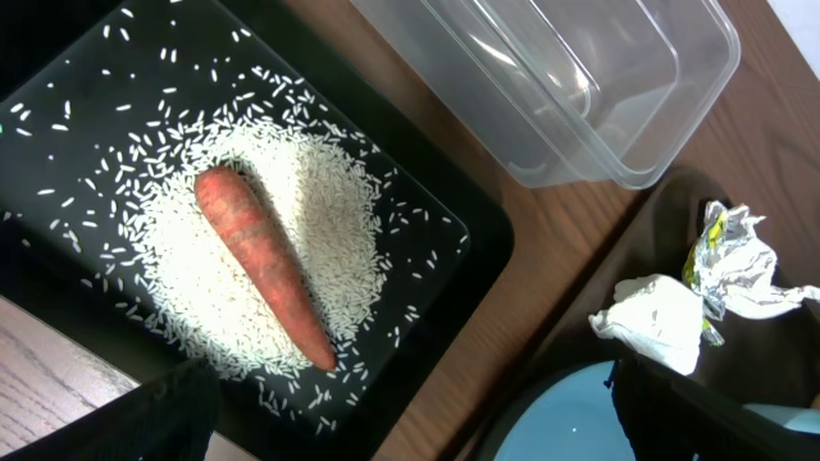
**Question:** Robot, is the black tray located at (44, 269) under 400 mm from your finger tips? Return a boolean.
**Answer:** true

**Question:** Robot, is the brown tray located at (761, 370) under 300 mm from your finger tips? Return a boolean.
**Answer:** false

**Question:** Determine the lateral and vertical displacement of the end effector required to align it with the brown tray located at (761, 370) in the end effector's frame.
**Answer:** right by 320 mm, down by 209 mm

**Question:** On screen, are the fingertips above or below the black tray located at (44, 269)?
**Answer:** below

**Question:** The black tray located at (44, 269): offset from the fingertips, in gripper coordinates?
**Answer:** left by 186 mm, down by 37 mm, forward by 107 mm

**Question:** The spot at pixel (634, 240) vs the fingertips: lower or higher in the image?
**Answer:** higher

